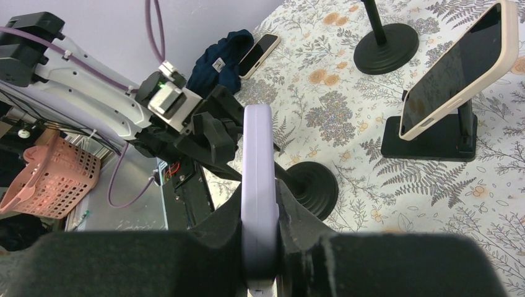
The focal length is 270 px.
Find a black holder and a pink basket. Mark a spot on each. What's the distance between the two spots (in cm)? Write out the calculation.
Black holder: at (387, 47), depth ≈ 47.6 cm
Pink basket: at (57, 179), depth ≈ 85.4 cm
Difference in the image plane ≈ 93.1 cm
Depth difference = 85.4 − 47.6 = 37.8 cm
Total distance = √(difference in the image plane² + depth difference²) = √(93.1² + 37.8²) = 100.5 cm
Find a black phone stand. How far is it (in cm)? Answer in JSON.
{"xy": [445, 143], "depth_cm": 35.7}
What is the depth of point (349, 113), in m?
0.477
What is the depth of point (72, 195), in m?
0.913
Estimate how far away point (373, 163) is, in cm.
40.8
